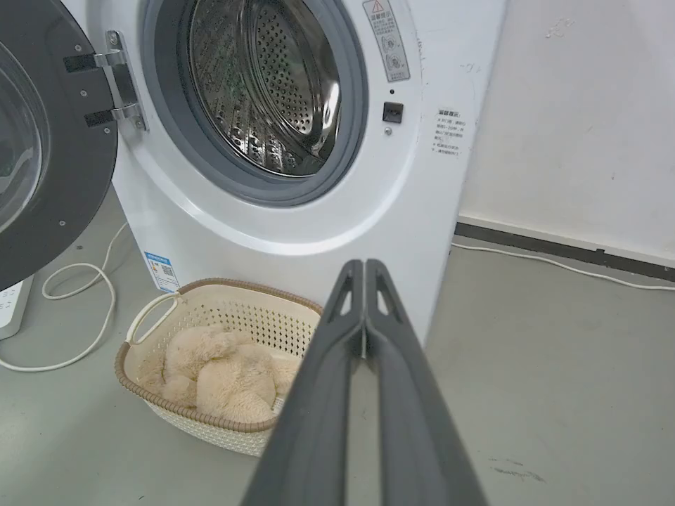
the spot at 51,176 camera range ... 47.9 cm
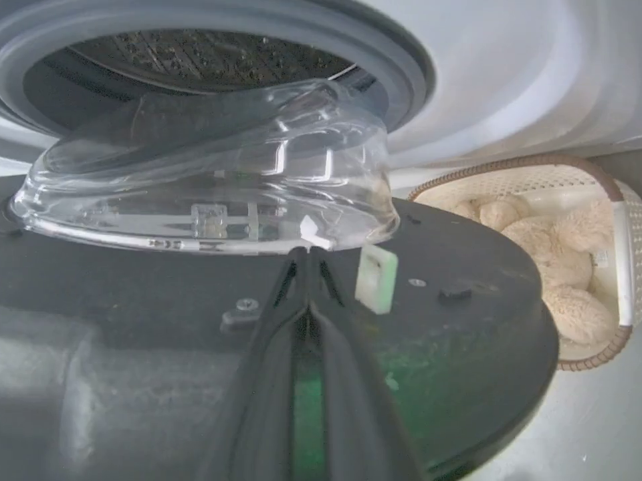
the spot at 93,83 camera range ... 29.2 cm
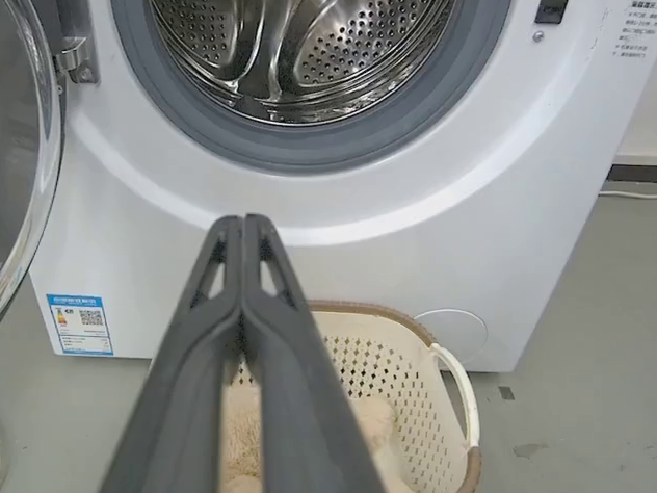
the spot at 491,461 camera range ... 64.7 cm
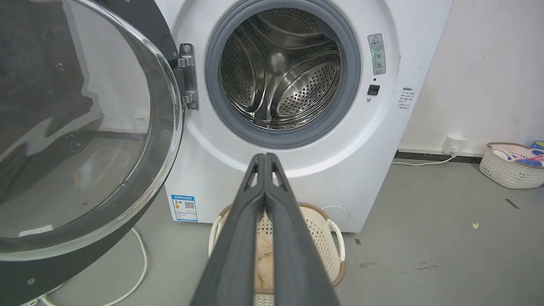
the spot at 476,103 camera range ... 97.8 cm
